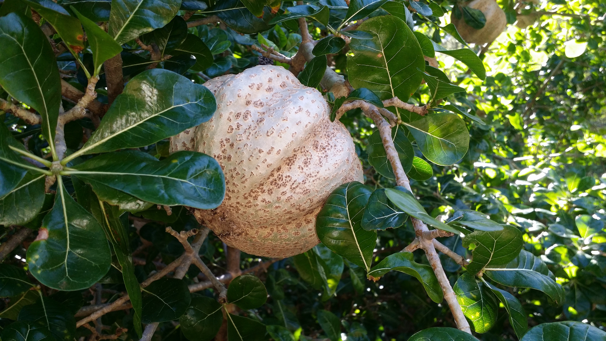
(1) The spot at [262, 108] or the glossy dark green leaf seen at [156, 173], farther from camera?
Solution: The spot at [262, 108] is farther.
(2) Work out how far the spot at [100, 1] is from the camera's viewpoint. Roughly is fine.
Solution: I'd estimate 274 mm.
(3) For this image, determine the depth of the large pale fruit seen at [272, 159]. Roughly is fine.
Solution: Around 275 mm.
(4) What distance is the spot at [163, 108] from the camera at? Roughly is fine.
Solution: Looks like 249 mm.
(5) What is the distance between the camera and the spot at [329, 233]? Roughly is fine.
Solution: Maybe 280 mm.
(6) What is the direct line distance between the large pale fruit seen at [272, 159] and the spot at [262, 108]? Roughly is fine.
Solution: I get 27 mm.
(7) Kindly provide the distance between the glossy dark green leaf seen at [156, 173] and the spot at [163, 108]. Roughly is fine.
Solution: Approximately 30 mm.
(8) Calculate the distance from the spot at [100, 1] to the spot at [329, 233]. Roughly is fine.
Solution: Roughly 153 mm.
